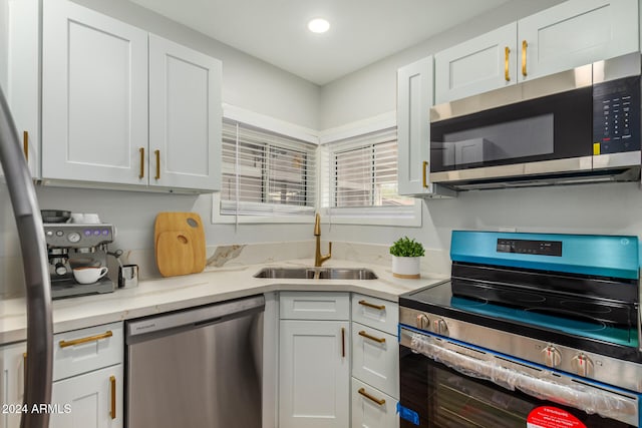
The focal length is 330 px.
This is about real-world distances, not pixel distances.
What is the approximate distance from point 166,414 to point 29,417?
1264 millimetres

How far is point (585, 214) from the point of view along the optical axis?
161 centimetres

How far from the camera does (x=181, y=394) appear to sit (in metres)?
1.45

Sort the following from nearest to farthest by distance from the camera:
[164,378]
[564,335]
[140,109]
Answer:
[564,335], [164,378], [140,109]

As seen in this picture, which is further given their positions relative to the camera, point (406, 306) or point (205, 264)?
point (205, 264)

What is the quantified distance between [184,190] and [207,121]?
1.48ft

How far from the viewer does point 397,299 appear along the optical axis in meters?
1.57

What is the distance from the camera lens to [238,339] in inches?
65.3

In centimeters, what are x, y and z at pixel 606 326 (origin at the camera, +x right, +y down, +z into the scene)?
(102, 40, 116)

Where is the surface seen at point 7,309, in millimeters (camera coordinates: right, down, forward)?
(-1236, 376, 1282)

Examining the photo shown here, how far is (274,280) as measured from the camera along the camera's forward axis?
1.88 meters

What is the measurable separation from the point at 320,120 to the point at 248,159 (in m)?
0.87

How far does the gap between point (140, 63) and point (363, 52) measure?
153 centimetres

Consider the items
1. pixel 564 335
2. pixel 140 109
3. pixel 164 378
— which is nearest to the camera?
pixel 564 335

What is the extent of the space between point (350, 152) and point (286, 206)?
73cm

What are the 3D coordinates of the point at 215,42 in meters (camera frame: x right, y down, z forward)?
(-0.75, -1.22, 2.31)

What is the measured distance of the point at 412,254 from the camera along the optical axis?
1956 millimetres

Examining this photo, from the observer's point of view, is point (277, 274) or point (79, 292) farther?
point (277, 274)

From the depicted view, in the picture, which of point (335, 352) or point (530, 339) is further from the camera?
point (335, 352)

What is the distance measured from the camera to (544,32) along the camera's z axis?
146cm

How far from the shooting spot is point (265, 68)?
2.61 meters

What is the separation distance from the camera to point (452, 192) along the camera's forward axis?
1993 mm

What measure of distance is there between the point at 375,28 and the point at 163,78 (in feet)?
4.48
